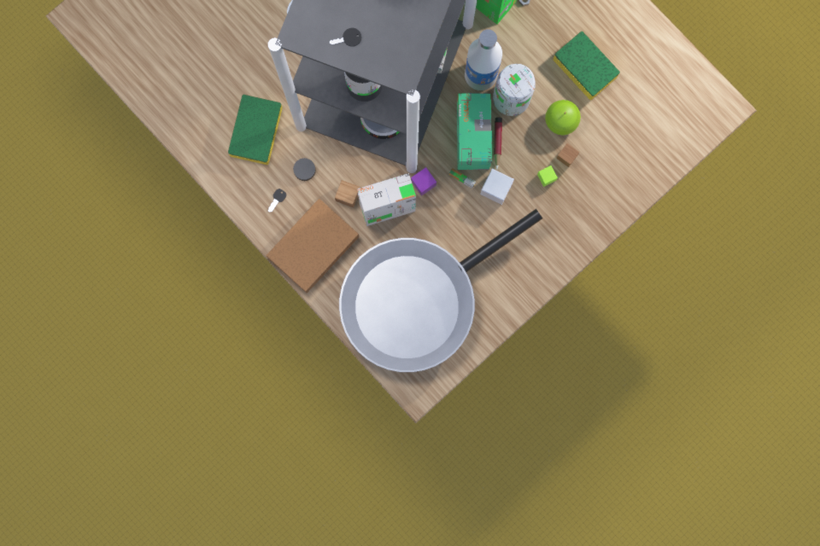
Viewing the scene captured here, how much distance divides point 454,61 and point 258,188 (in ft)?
1.414

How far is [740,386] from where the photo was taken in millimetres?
3248

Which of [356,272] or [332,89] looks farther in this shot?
[356,272]

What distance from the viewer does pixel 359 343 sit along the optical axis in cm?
248.4

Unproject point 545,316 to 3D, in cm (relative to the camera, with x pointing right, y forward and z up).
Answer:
(31.6, 326.7, -10.1)

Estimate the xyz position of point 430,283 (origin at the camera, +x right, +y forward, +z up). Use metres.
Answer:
(0.036, 2.526, -0.019)

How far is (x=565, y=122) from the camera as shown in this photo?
251.2 centimetres

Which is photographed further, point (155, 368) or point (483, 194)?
point (155, 368)

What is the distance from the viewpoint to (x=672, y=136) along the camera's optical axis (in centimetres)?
256.6

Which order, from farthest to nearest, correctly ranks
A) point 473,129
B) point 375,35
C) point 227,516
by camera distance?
point 227,516 > point 473,129 > point 375,35

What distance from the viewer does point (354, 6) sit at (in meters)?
2.057

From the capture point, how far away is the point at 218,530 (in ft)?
10.507

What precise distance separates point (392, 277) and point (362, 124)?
0.284 meters

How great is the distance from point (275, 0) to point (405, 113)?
45.5cm

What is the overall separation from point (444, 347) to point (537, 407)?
0.798m

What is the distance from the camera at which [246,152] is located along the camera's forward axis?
2530 mm

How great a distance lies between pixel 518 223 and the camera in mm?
2478
